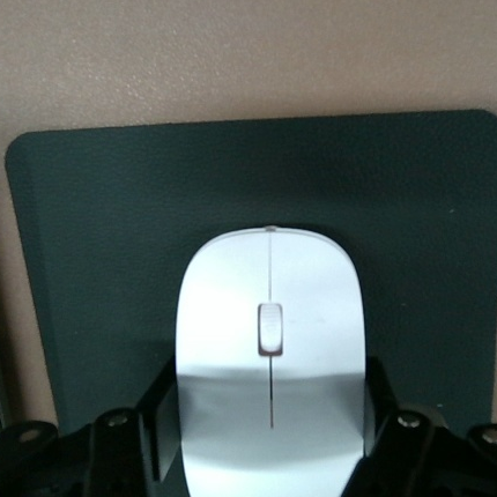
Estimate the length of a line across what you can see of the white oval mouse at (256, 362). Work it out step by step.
Real span ≈ 5.8 cm
Endpoints: (176, 362), (364, 362)
Apparent span = 364 - 176 = 188 px
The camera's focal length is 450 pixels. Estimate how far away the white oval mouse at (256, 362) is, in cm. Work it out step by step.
Distance = focal length · real span / apparent span = 450 · 5.8 / 188 = 13.9 cm
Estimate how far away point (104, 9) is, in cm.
13.2
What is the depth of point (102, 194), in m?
0.14
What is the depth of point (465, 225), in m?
0.15
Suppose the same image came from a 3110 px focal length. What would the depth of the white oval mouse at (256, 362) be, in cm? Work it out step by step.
Distance = focal length · real span / apparent span = 3110 · 5.8 / 188 = 95.9 cm
